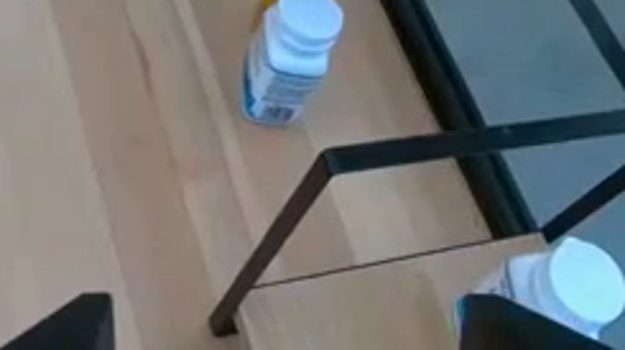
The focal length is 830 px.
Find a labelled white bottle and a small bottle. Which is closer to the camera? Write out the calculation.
Labelled white bottle: at (562, 282), depth ≈ 36.7 cm
Small bottle: at (289, 52), depth ≈ 47.7 cm
Compare the depths: 36.7 < 47.7
Closer: labelled white bottle
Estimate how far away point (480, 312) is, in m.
0.102
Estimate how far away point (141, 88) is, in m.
0.523
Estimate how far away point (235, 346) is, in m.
0.455
